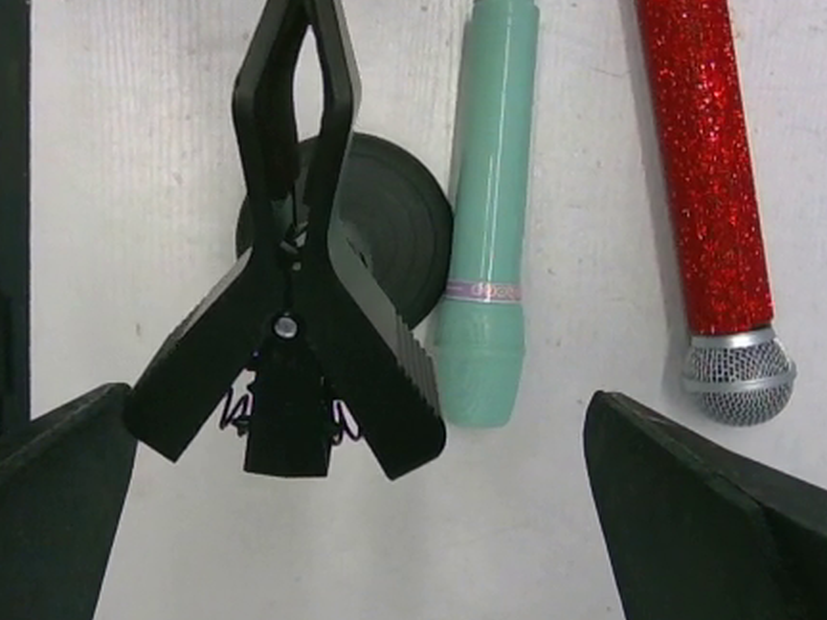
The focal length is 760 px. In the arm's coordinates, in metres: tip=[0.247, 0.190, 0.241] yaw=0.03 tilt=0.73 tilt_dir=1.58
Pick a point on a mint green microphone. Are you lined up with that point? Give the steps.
Mint green microphone: pixel (481, 330)
Where the gripper would land if lowered vertically: (358, 408)
Offset right in the picture ~ 0.059 m
Offset up in the picture ~ -0.017 m (measured in the arm's xy plane; from this camera angle, the point appears above the landing spot)
Picture right, in the arm's axes = (cos(yaw), sin(yaw)) = (cos(0.03), sin(0.03)) = (1.000, 0.030)
Picture up, in the arm's axes = (-sin(yaw), cos(yaw)) = (-0.030, 1.000)
Move = offset right * picture right + offset up * picture up = 0.059 * (1.000, 0.030) + (-0.017) * (-0.030, 1.000) = (0.060, -0.015) m
Target = tip + move = (0.247, 0.190) + (0.060, -0.015) = (0.307, 0.175) m
Length of the move = sqrt(0.060**2 + (-0.015)**2) = 0.062 m
Lined up (within 0.02 m)? 0.062 >= 0.02, so no
